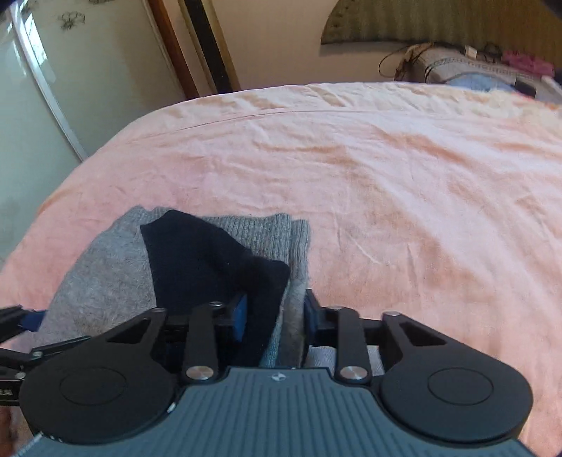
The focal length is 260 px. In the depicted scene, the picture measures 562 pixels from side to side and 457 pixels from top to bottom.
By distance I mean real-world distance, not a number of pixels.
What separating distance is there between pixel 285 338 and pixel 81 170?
1.894 ft

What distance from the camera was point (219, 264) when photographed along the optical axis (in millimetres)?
152

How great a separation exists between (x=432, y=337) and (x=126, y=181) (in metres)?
0.394

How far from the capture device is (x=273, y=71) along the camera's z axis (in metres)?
1.062

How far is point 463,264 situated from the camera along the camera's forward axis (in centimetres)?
14.1

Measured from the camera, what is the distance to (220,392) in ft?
0.166

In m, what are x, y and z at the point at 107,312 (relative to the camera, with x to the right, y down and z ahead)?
(-0.108, 0.049, 0.135)

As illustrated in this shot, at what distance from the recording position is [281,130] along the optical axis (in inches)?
12.30

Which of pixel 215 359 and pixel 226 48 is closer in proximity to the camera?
pixel 215 359

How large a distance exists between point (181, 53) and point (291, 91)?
3.601 feet

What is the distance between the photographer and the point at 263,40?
0.945m

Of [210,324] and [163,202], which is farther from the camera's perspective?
[163,202]

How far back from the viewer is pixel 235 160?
11.39 inches

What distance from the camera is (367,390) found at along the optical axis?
0.166 feet

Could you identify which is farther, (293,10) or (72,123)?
(293,10)

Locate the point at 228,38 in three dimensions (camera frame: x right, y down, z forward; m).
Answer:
(-0.227, -0.906, 0.944)

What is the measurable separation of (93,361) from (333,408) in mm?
61

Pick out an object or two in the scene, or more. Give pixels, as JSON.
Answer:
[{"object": "glass sliding door", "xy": [45, 88]}]
